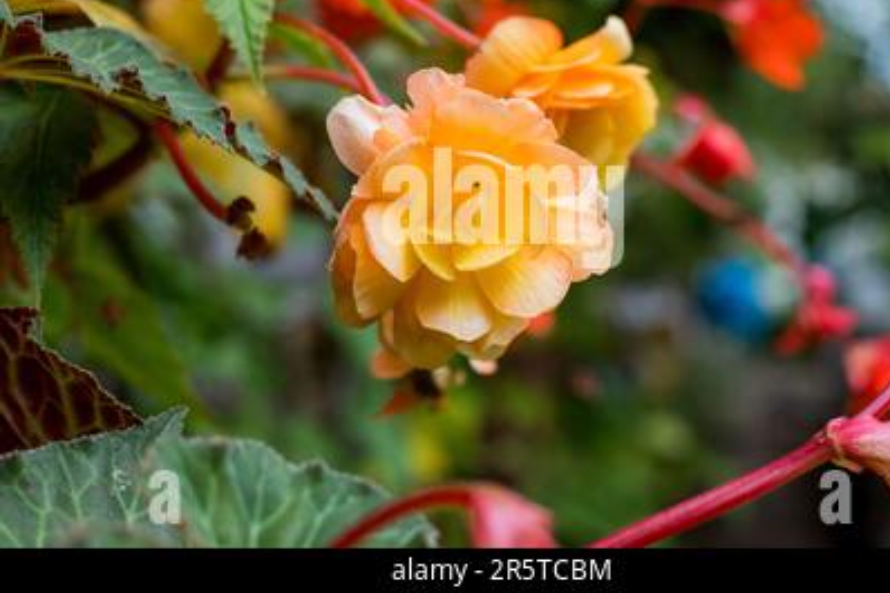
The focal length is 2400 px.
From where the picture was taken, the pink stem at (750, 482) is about 63.2 centimetres away.
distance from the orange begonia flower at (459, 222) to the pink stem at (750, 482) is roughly 10.3 centimetres
